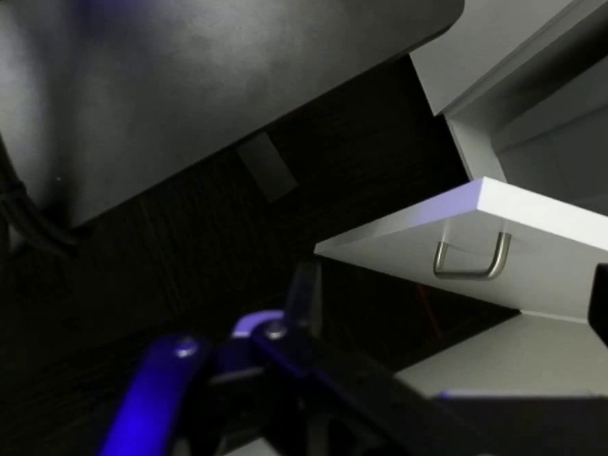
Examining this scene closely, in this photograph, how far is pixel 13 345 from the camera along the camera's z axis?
1.097m

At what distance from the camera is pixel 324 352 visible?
0.334ft

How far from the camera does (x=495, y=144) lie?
105.2cm

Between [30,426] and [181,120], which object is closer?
[181,120]

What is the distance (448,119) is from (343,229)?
13.60 inches

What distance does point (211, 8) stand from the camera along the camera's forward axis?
12.91 inches

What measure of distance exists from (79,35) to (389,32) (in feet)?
0.637

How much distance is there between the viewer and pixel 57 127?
0.309 metres

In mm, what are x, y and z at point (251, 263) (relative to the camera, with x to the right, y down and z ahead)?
(-116, 80, 1158)

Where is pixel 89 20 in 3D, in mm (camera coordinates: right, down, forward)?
(-128, -125, 318)

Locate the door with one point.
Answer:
[554,271]

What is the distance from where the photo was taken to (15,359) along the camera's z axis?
109.6cm

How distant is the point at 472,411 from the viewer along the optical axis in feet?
0.289

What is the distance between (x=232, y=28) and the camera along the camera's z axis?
32.8 cm

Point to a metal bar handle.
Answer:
(469, 274)

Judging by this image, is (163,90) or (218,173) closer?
(163,90)

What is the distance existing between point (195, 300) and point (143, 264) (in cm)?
13.5

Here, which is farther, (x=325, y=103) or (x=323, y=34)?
(x=325, y=103)

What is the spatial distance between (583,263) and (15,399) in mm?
1129
